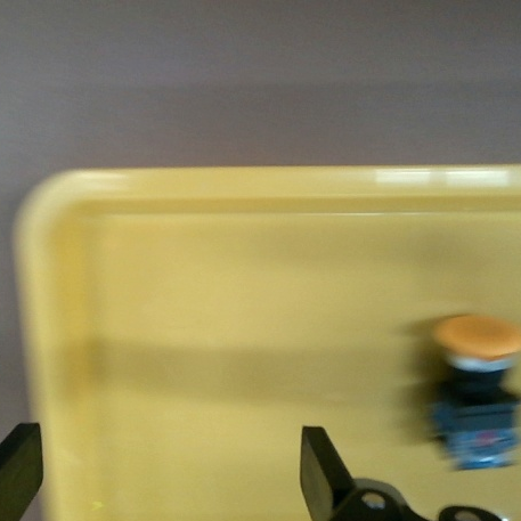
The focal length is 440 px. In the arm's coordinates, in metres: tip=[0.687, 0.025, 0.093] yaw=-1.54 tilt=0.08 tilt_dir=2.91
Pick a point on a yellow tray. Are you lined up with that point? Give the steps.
Yellow tray: at (213, 310)
Going straight down, the gripper lands at: (187, 347)
Offset right in the picture: about 0.015 m
Offset up in the picture: about 0.023 m
Picture right, in the arm's axes = (cos(yaw), sin(yaw)) = (cos(-1.54), sin(-1.54)) = (0.031, -1.000)
Picture up, in the arm's axes = (-sin(yaw), cos(yaw)) = (1.000, 0.031)
Move = offset right * picture right + offset up * picture up = 0.015 * (0.031, -1.000) + 0.023 * (1.000, 0.031) = (0.023, -0.014) m
Target = tip + move = (0.687, 0.025) + (0.023, -0.014) = (0.710, 0.011) m
Length of the move = sqrt(0.023^2 + (-0.014)^2) = 0.027 m
Lined up (within 0.02 m)? 0.027 >= 0.02, so no
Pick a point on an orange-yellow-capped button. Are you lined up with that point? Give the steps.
Orange-yellow-capped button: at (483, 336)
Going straight down, the gripper lands at: (187, 347)
Offset right in the picture: about 0.158 m
Offset up in the picture: about 0.011 m
Picture right, in the arm's axes = (cos(yaw), sin(yaw)) = (cos(-1.54), sin(-1.54)) = (0.031, -1.000)
Picture up, in the arm's axes = (-sin(yaw), cos(yaw)) = (1.000, 0.031)
Move = offset right * picture right + offset up * picture up = 0.158 * (0.031, -1.000) + 0.011 * (1.000, 0.031) = (0.016, -0.158) m
Target = tip + move = (0.687, 0.025) + (0.016, -0.158) = (0.703, -0.133) m
Length of the move = sqrt(0.016^2 + (-0.158)^2) = 0.159 m
Lined up (within 0.02 m)? 0.159 >= 0.02, so no
